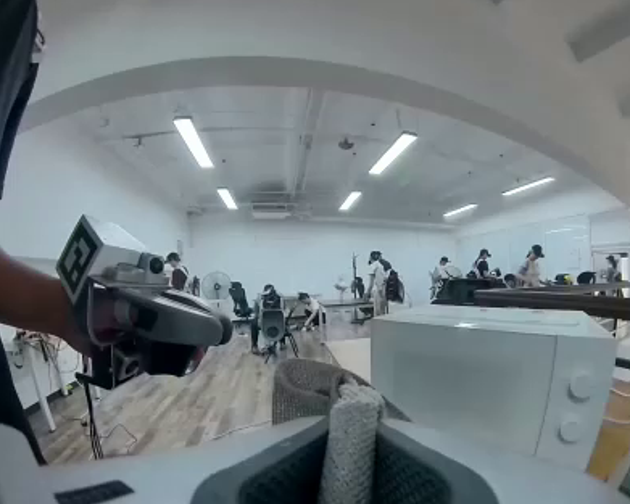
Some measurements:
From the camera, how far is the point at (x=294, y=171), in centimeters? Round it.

500 centimeters

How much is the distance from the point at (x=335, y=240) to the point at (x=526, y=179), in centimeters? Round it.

450 centimeters

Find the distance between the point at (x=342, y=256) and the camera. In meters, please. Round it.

5.91 meters

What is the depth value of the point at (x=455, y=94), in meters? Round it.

1.20 meters

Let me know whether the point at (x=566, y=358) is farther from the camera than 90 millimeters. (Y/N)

Y

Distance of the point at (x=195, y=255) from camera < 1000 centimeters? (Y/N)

Y

